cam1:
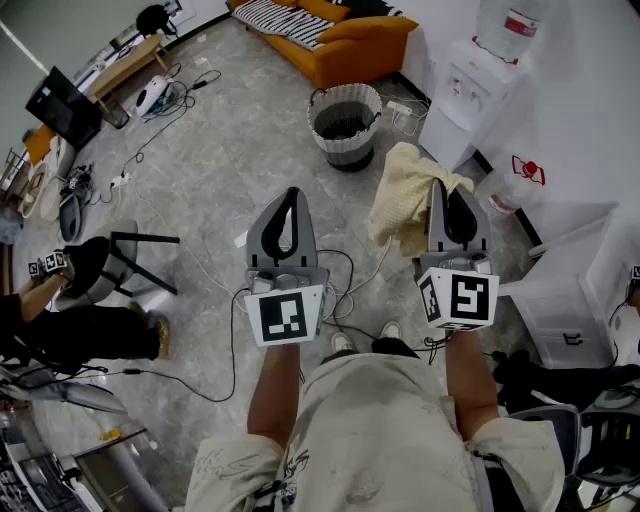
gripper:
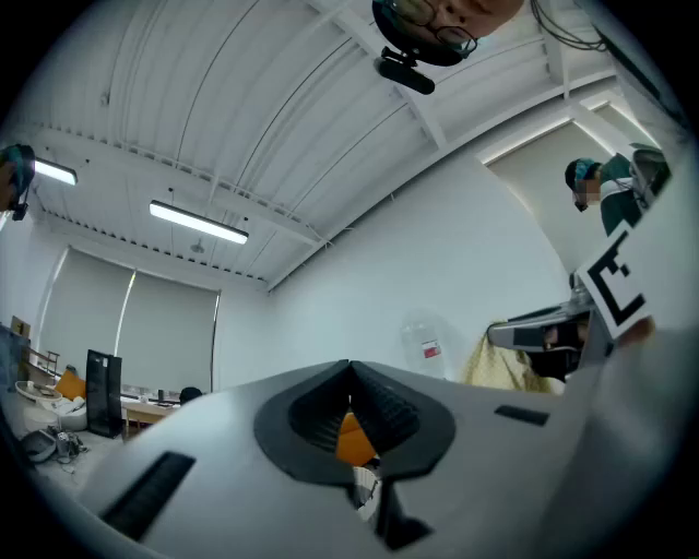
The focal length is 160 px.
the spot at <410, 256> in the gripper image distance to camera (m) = 1.55
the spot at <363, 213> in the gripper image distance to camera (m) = 2.20
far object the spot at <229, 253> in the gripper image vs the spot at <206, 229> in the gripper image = spot at <229, 253> in the gripper image
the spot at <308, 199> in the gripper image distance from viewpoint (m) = 1.96
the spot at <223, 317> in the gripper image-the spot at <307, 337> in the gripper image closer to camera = spot at <307, 337> in the gripper image
